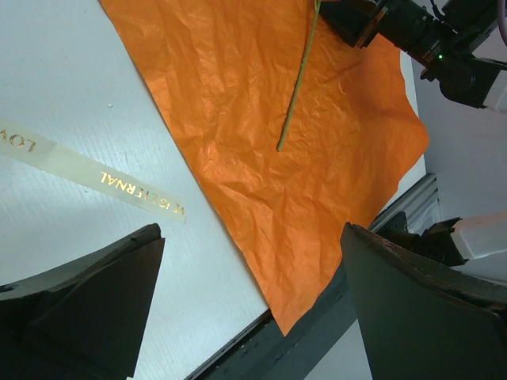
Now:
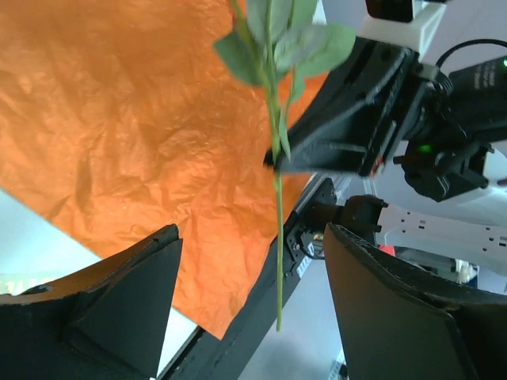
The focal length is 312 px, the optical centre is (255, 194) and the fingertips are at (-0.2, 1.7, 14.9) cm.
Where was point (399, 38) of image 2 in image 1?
out of view
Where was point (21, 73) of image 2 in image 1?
[194, 31]
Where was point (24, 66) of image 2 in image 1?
[197, 27]
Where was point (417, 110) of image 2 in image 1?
out of view
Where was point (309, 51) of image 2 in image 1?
out of view
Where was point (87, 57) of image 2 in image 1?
[237, 34]
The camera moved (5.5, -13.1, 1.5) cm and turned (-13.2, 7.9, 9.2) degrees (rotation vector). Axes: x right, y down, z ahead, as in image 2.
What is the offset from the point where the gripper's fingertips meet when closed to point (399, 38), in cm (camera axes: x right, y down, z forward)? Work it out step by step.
Match in image 1: out of view, so can't triangulate
Depth: about 23.7 cm
Right of the camera: about 11.1 cm
Down from the camera: about -12.1 cm
From the fingertips = (right, down, depth) - fingertips = (11.1, -12.1, 23.7) - (-0.2, 1.7, 14.9) = (11.3, -13.8, 8.8) cm
Would closing now pinch that exact spot? no
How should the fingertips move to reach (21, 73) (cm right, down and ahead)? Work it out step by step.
Match in image 1: (194, 31)
Lens distortion: small
With the camera's turn undone = (194, 31) rotated by (13.2, -7.9, -9.2) degrees = (95, -67)
Shift in y = -67 - 73 = -140 px
Pixels from centre = -67 - 194 = -261 px
Depth = (focal length * move down - pixels from centre * move ahead) / shift = (312 * (-13.1) - (-261) * 1.5) / (-140) = (-4087.2 - (-391.5)) / (-140) = -3695.7 / (-140) = 26.4 cm
Right of the camera: about -20.1 cm
Down from the camera: about -10.5 cm
From the fingertips = (right, down, depth) - fingertips = (-20.1, -10.5, 26.4) - (-0.2, 1.7, 14.9) = (-19.9, -12.2, 11.5) cm
Would closing now pinch that exact spot? no
